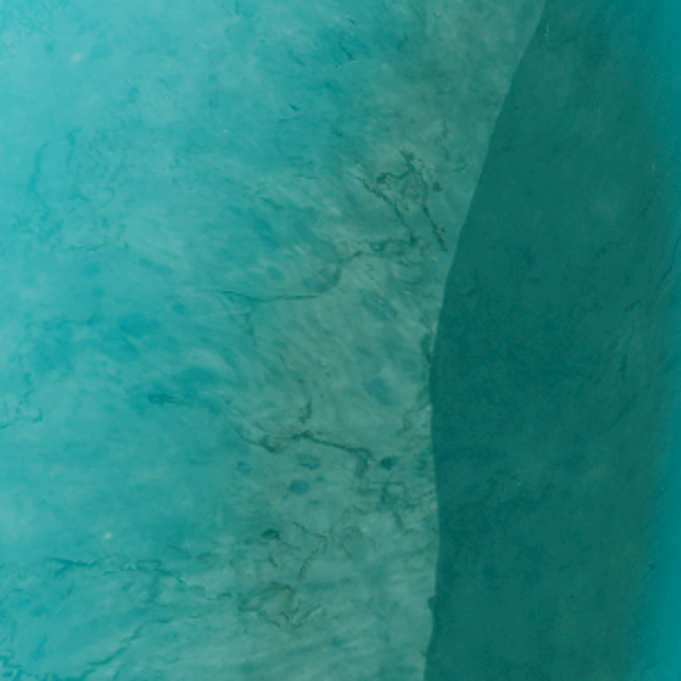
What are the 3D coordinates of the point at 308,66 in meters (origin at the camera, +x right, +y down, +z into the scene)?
(-0.36, -3.91, 10.69)

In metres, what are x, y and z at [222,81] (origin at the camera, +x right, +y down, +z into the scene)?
(-1.49, -3.50, 10.37)

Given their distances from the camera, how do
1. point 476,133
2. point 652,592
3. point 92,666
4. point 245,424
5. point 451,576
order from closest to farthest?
point 652,592, point 92,666, point 451,576, point 245,424, point 476,133

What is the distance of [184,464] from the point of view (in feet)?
30.8

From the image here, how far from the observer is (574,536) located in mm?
8313

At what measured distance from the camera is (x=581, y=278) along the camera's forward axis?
990 cm

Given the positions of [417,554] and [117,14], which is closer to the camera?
[417,554]

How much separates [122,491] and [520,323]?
597 cm

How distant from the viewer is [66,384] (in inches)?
369

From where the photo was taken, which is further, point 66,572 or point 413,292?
point 413,292

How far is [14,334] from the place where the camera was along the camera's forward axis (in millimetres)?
9573

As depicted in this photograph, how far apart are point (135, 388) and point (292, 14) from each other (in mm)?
5711

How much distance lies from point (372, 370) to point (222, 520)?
3.04m

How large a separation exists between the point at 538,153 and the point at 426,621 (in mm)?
6745

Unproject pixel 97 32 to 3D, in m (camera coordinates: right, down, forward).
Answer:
(-3.06, -4.03, 10.34)

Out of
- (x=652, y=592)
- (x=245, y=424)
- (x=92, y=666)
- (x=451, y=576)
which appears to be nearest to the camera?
(x=652, y=592)

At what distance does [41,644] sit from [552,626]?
5.62 m

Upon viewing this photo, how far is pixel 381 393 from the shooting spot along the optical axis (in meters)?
10.7

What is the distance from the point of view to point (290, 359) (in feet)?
33.8

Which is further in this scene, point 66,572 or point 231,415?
point 231,415

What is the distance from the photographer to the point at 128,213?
9.90m

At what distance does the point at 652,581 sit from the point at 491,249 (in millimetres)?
6050

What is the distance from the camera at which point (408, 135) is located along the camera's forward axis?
35.9 feet
